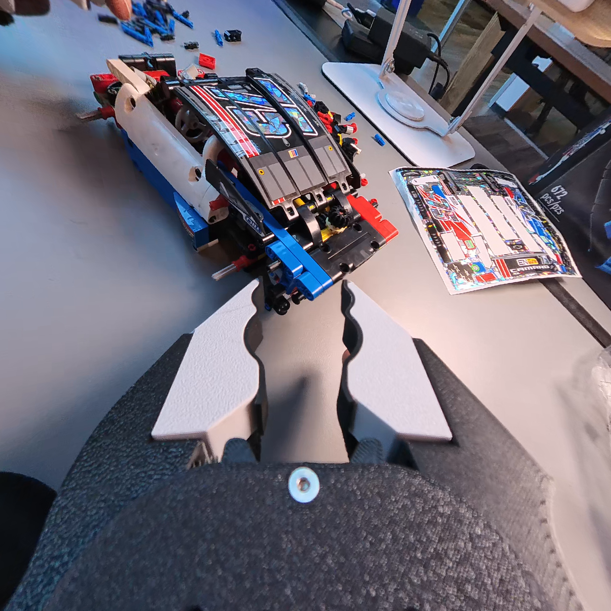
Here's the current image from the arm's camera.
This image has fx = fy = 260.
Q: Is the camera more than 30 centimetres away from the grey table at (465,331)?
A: No.
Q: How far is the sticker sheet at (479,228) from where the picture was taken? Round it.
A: Roughly 27 centimetres.
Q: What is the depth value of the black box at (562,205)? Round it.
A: Roughly 32 centimetres.
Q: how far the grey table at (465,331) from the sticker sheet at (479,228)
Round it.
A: Roughly 12 centimetres.
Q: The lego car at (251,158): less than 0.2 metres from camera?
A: Yes.
